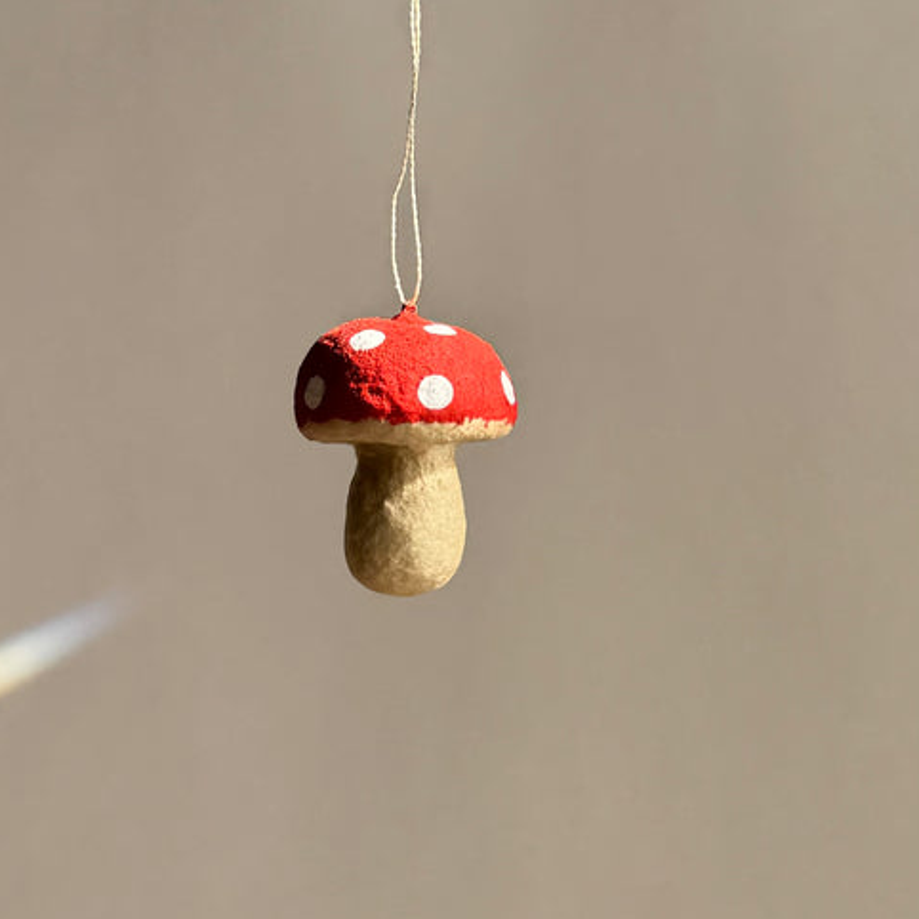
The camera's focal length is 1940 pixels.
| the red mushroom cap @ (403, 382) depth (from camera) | 34.0 centimeters |
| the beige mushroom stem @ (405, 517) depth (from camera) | 35.9 centimeters |
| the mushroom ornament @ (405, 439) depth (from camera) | 34.3 centimeters |
